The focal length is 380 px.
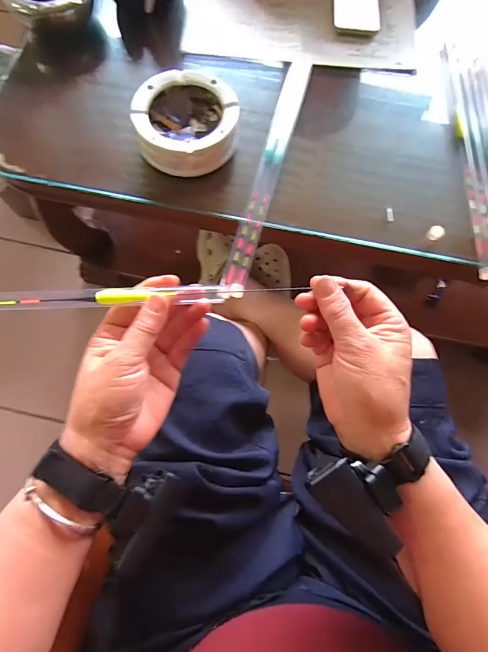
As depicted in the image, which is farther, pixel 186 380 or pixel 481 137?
pixel 481 137

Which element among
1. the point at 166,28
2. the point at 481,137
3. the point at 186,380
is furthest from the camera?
the point at 166,28

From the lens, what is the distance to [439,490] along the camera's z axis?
28.1cm

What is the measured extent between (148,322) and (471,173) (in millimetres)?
518

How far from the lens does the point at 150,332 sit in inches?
11.18

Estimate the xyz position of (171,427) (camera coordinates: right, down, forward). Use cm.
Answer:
(-6.9, 9.6, 36.0)

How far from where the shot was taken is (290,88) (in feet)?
1.858

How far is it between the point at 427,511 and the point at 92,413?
0.812ft

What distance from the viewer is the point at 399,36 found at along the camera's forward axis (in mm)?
635

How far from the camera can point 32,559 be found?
0.802 ft

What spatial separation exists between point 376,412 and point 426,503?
74mm

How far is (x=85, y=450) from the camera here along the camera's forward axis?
10.43 inches

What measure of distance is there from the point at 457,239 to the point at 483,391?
1.924ft

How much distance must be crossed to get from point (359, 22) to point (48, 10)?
48.9 cm

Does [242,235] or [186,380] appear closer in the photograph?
[186,380]

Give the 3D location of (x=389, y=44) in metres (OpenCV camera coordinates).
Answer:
(0.239, -0.461, 0.615)

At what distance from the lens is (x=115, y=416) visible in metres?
0.268

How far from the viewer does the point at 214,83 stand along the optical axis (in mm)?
513

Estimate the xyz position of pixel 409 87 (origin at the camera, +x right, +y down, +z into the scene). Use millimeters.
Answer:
(267, -386, 609)

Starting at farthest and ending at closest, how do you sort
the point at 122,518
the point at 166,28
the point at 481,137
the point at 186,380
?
the point at 166,28 > the point at 481,137 > the point at 186,380 > the point at 122,518

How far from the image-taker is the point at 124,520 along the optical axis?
26.7cm

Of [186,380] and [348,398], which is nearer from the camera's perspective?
[348,398]

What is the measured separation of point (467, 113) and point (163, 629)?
2.466 feet
